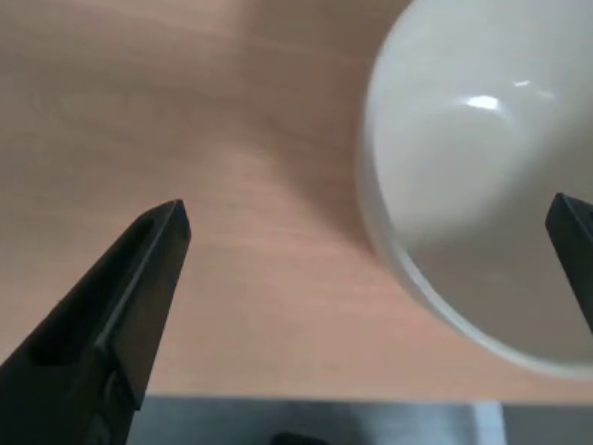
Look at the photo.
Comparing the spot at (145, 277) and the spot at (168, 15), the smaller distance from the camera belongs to the spot at (145, 277).
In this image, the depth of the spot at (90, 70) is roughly 18.3 cm.
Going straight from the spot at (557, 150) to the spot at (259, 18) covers 14.1 cm.
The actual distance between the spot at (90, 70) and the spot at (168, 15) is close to 3.7 cm.
